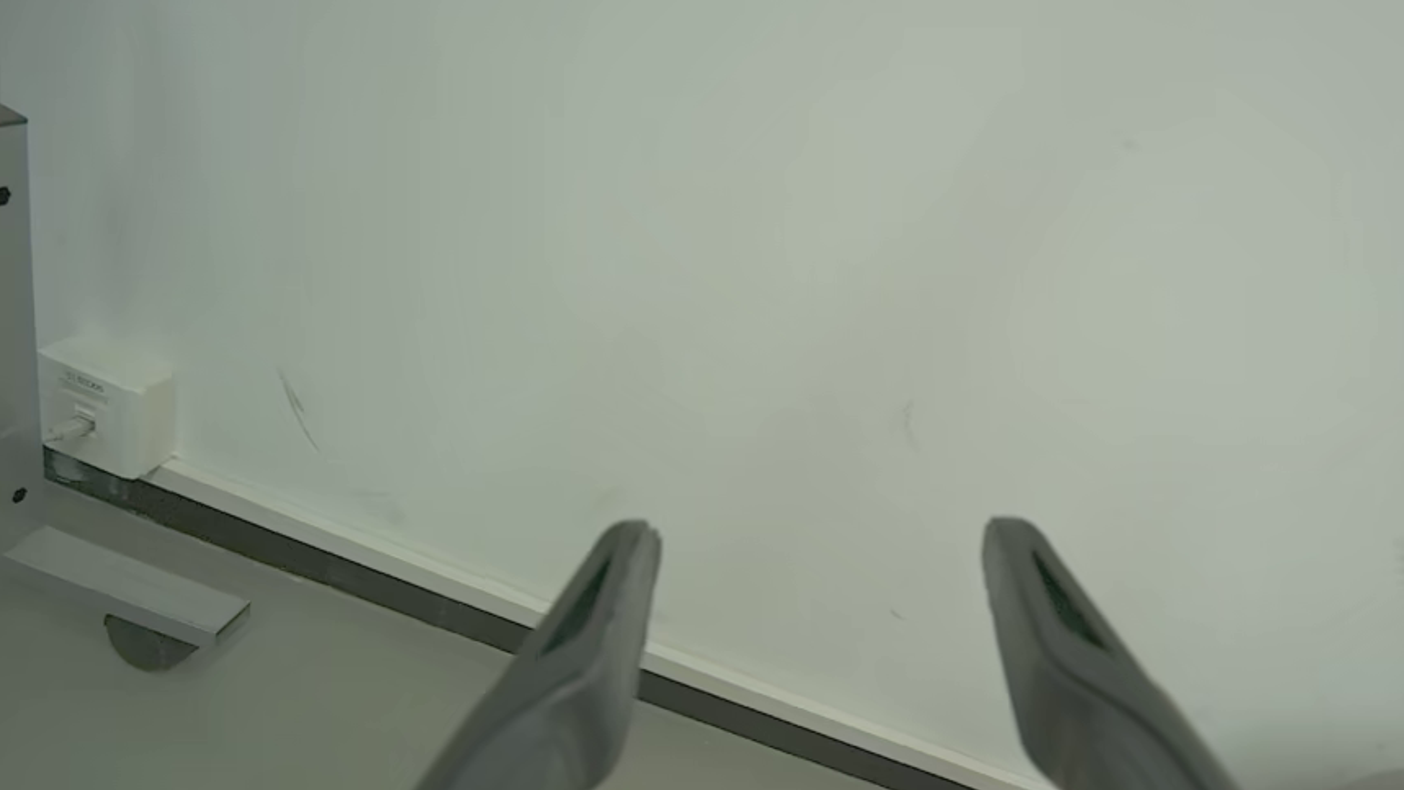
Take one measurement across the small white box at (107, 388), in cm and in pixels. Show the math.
Actual size: about 10.6 cm
Edges: (107, 342), (107, 470)
Apparent size = 470 - 342 = 128 px
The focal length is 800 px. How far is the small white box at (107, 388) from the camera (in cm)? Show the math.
Distance = focal length * actual size / apparent size = 800 * 10.6 / 128 = 66.2 cm
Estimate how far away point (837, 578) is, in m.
0.704
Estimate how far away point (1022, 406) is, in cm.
61.7
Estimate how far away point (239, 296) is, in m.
0.623
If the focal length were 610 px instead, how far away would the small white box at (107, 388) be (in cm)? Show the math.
Distance = focal length * actual size / apparent size = 610 * 10.6 / 128 = 50.5 cm
